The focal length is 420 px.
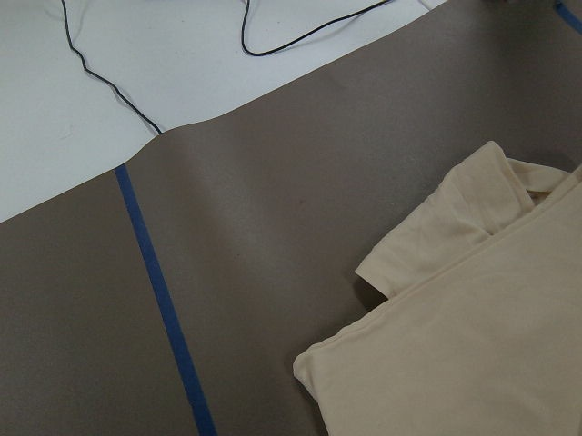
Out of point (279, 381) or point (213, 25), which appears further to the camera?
point (213, 25)

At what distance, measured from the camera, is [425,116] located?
0.335 m

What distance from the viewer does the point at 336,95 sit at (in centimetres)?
36.1

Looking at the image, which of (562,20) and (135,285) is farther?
(562,20)

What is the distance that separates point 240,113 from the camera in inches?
14.59

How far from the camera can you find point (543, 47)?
0.347 metres

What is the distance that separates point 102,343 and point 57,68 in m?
0.497

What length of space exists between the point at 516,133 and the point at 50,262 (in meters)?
0.369

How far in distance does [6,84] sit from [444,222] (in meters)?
0.652

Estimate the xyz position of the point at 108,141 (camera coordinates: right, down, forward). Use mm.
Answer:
(-230, -100, 531)

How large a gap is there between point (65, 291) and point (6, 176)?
12.11 inches

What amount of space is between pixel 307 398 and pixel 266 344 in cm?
4.1

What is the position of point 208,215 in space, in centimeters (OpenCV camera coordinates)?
(-6.4, -0.4, 32.6)

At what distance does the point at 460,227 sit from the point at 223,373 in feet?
0.603

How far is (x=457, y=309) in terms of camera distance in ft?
0.859

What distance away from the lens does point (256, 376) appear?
0.264m

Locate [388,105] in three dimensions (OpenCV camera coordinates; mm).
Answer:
(80, -94, 347)

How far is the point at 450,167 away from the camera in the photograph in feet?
1.017

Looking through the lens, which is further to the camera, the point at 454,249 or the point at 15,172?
the point at 15,172

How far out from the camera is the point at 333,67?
0.377 meters

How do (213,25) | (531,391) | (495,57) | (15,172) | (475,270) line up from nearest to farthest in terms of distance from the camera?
(531,391) < (475,270) < (495,57) < (15,172) < (213,25)

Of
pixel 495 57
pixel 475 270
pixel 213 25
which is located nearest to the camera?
pixel 475 270

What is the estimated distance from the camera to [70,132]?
1.804 ft
